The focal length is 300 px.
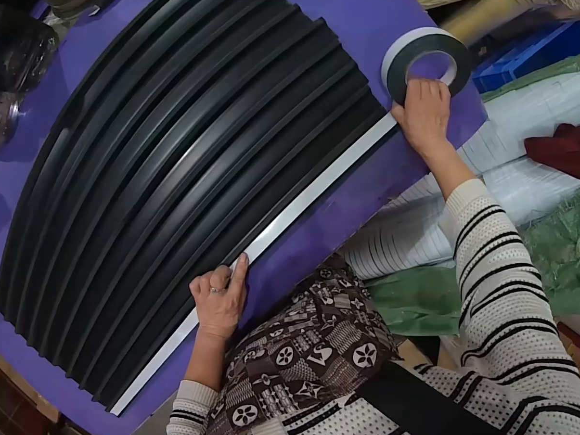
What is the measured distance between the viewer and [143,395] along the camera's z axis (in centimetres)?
47.6

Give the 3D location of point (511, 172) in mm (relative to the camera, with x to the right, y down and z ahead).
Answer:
(572, -140, 616)

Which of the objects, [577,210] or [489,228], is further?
[577,210]

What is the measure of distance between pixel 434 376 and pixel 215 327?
1.061 feet

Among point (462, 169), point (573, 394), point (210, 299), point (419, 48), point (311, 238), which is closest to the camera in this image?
point (573, 394)

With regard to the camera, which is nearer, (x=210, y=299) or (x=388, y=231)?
(x=210, y=299)

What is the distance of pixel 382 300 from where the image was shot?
0.960m

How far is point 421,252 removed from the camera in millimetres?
806

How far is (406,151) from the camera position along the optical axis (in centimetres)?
42.4

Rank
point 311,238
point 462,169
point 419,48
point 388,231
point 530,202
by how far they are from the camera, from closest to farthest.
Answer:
point 419,48, point 462,169, point 311,238, point 530,202, point 388,231

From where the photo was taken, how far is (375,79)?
38.1cm

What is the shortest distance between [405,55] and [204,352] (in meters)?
0.485

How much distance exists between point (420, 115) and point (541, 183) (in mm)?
501

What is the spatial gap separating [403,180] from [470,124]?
0.546ft

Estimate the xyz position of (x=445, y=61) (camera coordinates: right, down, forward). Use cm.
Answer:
(21.9, -24.3, 35.3)

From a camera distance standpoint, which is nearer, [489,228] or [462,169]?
[489,228]

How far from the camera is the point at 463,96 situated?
1.325ft

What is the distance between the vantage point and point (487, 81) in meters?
0.810

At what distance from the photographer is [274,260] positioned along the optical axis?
45.6 centimetres

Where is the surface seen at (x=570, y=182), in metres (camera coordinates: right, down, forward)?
(0.707, -0.120, 0.501)

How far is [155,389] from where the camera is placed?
47.8 centimetres

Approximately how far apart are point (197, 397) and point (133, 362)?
214 millimetres

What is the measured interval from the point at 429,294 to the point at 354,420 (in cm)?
78.2
